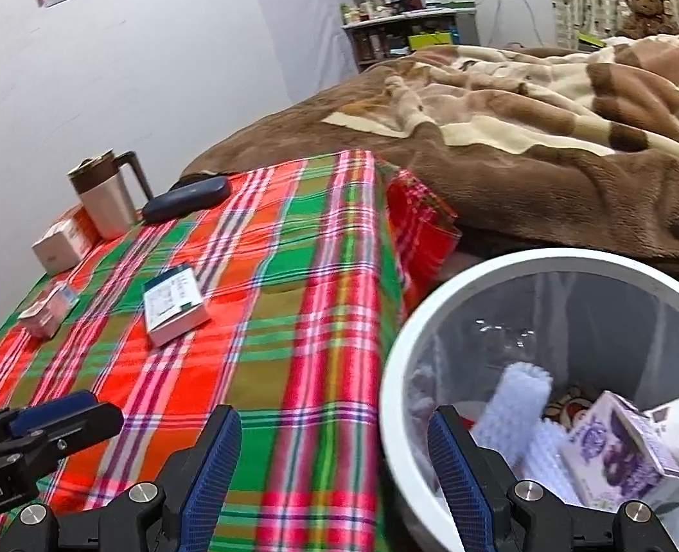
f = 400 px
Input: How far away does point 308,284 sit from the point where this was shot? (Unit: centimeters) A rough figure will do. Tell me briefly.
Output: About 33 centimetres from the camera.
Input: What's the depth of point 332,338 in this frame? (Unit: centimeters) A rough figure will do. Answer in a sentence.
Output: I'd say 27 centimetres.
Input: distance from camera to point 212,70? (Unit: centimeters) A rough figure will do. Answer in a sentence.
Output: It's about 143 centimetres away.
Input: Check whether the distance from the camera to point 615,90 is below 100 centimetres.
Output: Yes
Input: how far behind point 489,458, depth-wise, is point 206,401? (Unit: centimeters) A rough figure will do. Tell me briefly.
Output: 17 centimetres.
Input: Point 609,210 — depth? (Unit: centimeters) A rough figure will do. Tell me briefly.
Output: Estimated at 41 centimetres.
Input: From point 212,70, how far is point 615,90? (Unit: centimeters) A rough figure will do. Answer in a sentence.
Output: My estimate is 143 centimetres.
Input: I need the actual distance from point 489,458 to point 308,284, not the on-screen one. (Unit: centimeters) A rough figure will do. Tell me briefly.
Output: Looks like 25 centimetres.
